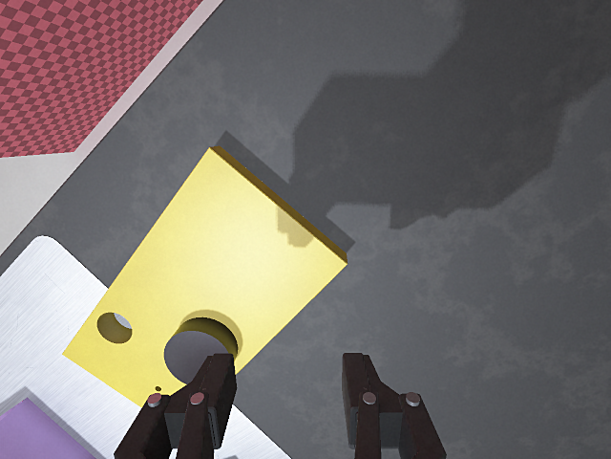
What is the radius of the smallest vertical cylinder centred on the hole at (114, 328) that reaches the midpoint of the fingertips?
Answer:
15.1 centimeters
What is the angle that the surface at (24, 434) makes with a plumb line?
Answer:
0°
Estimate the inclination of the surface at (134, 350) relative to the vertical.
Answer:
90°
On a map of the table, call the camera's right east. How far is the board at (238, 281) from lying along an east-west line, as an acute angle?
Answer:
49°
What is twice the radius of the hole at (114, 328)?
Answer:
2.8 centimeters
